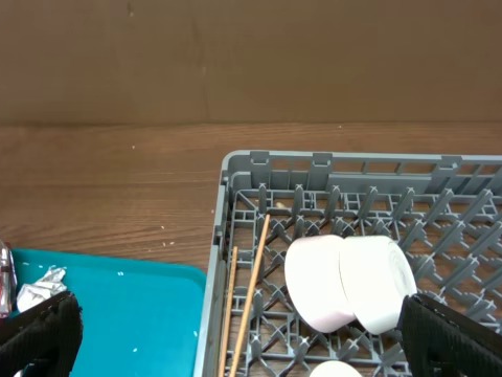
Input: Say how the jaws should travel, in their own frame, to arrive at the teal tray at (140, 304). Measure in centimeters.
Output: Left: 14.6 centimeters / down: 28.5 centimeters / forward: 30.2 centimeters.
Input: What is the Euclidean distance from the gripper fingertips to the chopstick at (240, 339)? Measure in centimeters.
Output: 34.3 centimeters.
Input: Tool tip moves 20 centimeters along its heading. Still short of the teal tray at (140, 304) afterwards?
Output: Yes.
